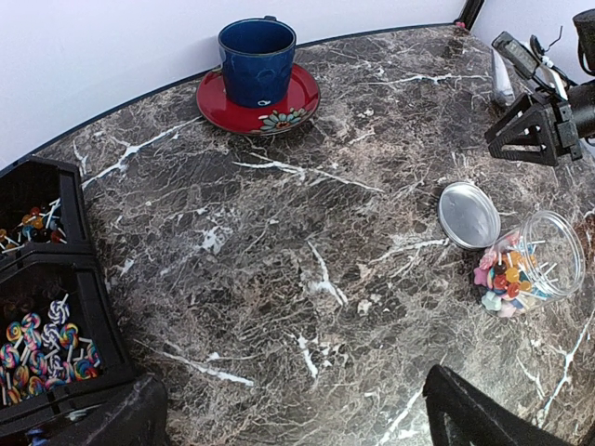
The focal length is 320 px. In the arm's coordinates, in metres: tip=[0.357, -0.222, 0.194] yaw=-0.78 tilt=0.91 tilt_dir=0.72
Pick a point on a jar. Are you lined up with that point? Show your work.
Jar: at (532, 268)
Where the gripper would land if lowered straight down: (277, 385)
Offset right in the picture ≈ 0.214 m
Offset up in the picture ≈ 0.072 m
Picture right, in the arm's axes = (cos(yaw), sin(yaw)) = (cos(-0.78), sin(-0.78)) = (0.711, -0.703)
Picture up, in the arm's axes = (-sin(yaw), cos(yaw)) = (0.703, 0.711)
Move = offset right × picture right + offset up × picture up = 0.214 × (0.711, -0.703) + 0.072 × (0.703, 0.711) = (0.203, -0.099) m
Goal = tip + move = (0.357, -0.222) + (0.203, -0.099) = (0.560, -0.321) m
Distance to move = √(0.203² + (-0.099)²) = 0.226 m
Lined up (within 0.02 m)? 0.226 ≥ 0.02, so no
